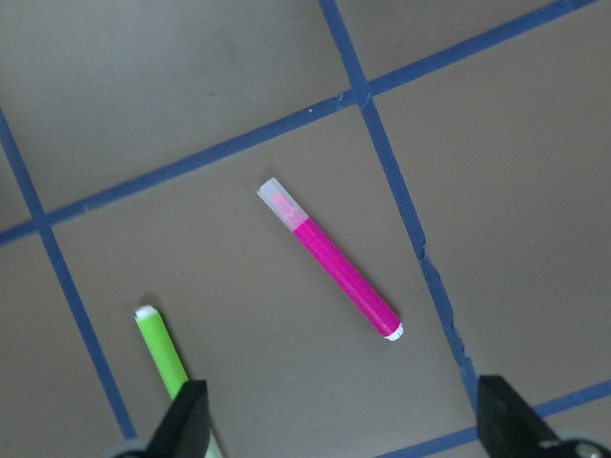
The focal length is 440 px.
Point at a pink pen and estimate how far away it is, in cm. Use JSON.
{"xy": [380, 315], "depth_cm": 28.6}
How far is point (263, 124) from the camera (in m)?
0.29
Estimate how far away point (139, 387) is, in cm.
31.6
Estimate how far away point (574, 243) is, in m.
0.28
